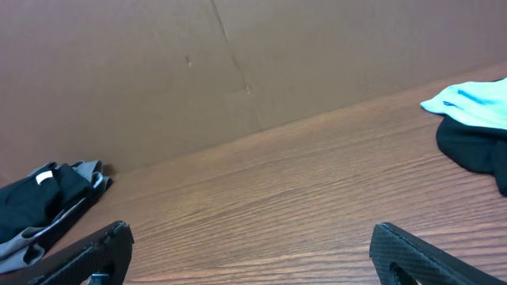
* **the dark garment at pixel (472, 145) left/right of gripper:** right
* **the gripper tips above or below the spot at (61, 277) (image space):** above
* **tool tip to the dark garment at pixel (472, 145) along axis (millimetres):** 229
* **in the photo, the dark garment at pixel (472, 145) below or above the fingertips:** above
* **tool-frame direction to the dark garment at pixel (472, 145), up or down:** down
